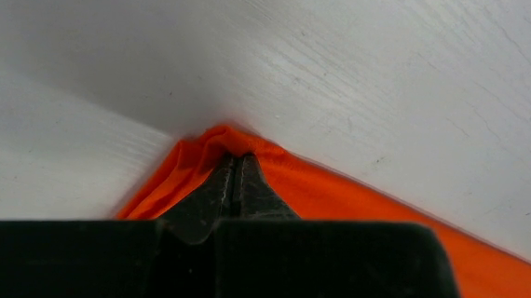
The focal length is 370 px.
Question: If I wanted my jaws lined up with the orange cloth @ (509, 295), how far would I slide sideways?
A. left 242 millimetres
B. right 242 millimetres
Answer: B

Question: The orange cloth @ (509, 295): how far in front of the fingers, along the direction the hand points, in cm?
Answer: 0.6 centimetres

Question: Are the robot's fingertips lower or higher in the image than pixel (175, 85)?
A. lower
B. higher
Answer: A

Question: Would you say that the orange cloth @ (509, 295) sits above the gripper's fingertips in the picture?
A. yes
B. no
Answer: B

